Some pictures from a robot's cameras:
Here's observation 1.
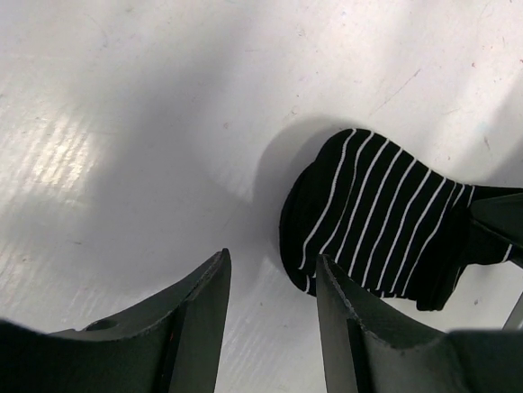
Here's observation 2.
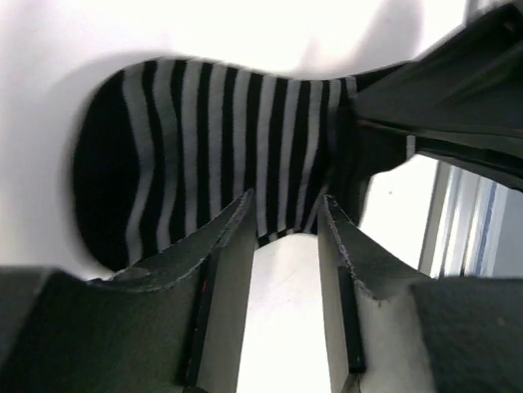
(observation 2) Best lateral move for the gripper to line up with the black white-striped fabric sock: left.
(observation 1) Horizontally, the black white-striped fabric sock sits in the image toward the right.
